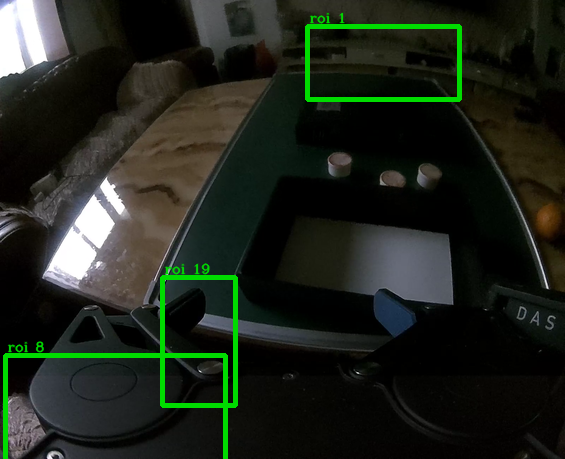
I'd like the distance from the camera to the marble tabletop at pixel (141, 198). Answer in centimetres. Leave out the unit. 47.7
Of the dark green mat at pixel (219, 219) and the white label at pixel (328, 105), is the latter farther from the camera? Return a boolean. True
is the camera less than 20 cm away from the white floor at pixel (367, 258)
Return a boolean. False
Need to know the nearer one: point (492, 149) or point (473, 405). point (473, 405)
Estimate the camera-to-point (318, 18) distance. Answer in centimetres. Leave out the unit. 156.8
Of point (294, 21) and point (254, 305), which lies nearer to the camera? point (254, 305)
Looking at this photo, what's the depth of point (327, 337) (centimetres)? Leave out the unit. 26.3
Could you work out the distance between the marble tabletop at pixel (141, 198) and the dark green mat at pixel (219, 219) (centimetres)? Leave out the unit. 21.6
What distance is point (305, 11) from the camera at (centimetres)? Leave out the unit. 156.5
